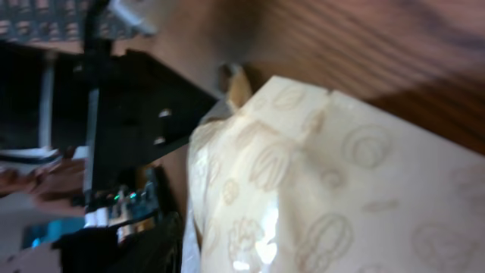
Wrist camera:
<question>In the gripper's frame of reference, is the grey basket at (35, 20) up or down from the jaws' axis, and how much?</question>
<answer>up by 76 mm</answer>
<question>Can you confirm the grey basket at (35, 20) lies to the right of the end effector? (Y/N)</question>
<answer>N</answer>
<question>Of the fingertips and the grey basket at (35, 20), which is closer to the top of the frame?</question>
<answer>the grey basket at (35, 20)</answer>
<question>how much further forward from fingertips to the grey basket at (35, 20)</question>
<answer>275 mm</answer>
